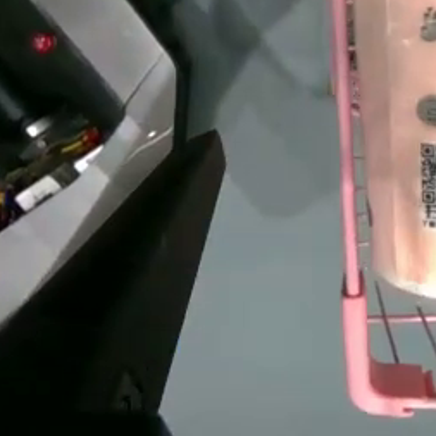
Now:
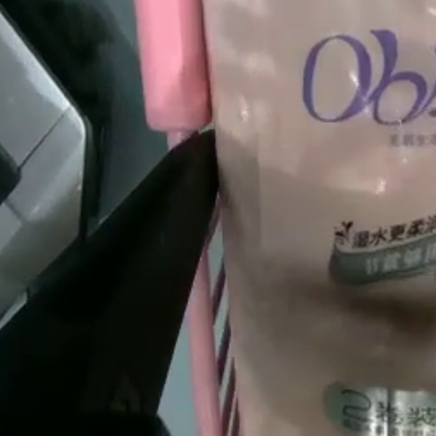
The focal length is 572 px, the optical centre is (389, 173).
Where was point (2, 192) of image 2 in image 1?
[108, 128]
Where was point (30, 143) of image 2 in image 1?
[133, 83]
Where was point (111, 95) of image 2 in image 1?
[184, 49]
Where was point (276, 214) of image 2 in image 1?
[403, 9]
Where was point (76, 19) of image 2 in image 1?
out of view
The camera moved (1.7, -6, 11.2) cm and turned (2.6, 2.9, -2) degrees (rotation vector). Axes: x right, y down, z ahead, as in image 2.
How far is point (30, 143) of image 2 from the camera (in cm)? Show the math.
In image 1: (133, 83)
Lens distortion: small
Corrected for the turn = (133, 83) rotated by (-2.6, -2.9, 2) degrees = (102, 98)
Parallax in x = 102 - 30 = 72 px
Pixels from centre = 102 - 389 = -287 px
Depth = (focal length * move right - pixels from centre * move ahead) / parallax = (572 * 1.7 - (-287) * 11.2) / 72 = (972.4 - (-3214.4)) / 72 = 4186.8 / 72 = 58.2 cm
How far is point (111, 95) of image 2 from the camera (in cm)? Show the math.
In image 1: (184, 49)
Lens distortion: small
Corrected for the turn = (184, 49) rotated by (-2.6, -2.9, 2) degrees = (157, 66)
Parallax in x = 157 - 111 = 46 px
Pixels from centre = 157 - 389 = -232 px
Depth = (focal length * move right - pixels from centre * move ahead) / parallax = (572 * 1.7 - (-232) * 11.2) / 46 = (972.4 - (-2598.4)) / 46 = 3570.8 / 46 = 77.6 cm
